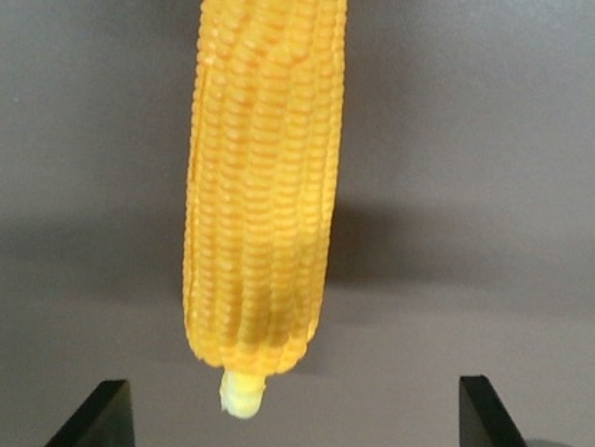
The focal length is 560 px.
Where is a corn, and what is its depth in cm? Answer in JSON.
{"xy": [268, 94], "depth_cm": 15.6}
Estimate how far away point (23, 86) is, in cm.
20.0
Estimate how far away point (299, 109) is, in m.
0.160
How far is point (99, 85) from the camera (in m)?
0.198
